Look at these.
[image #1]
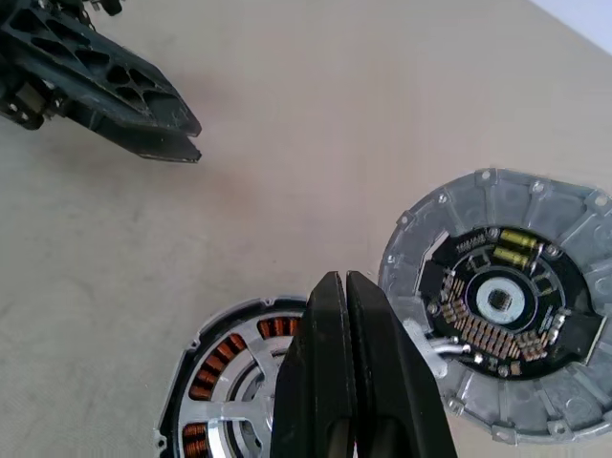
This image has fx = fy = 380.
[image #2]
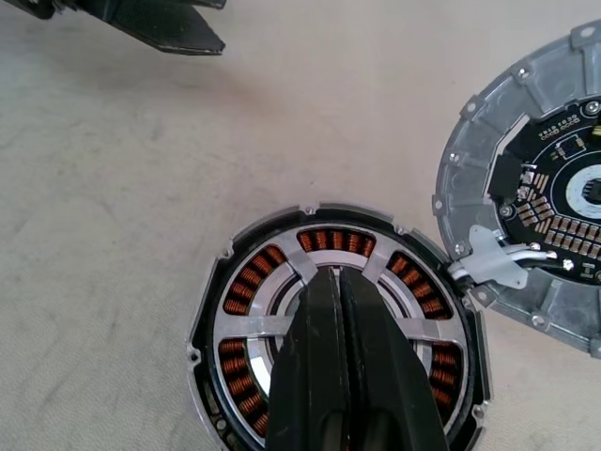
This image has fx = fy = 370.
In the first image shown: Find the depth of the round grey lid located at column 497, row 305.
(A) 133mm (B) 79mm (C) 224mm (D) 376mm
A

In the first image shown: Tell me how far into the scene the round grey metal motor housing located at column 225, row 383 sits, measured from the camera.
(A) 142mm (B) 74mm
A

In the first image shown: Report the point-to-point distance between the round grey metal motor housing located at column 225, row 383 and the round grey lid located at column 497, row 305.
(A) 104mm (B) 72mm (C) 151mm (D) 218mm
A

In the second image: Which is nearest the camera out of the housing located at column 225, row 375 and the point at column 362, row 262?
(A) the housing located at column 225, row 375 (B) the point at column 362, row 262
A

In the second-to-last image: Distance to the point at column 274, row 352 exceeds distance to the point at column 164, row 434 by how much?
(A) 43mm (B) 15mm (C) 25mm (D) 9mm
C

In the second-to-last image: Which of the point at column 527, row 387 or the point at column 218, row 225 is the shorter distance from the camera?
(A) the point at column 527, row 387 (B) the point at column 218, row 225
A

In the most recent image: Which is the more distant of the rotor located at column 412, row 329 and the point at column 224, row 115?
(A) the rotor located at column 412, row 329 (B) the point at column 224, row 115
B

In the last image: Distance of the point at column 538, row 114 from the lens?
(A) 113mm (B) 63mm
A

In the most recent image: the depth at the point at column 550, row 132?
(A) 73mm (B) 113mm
B

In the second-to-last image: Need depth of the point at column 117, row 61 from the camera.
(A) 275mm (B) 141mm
B

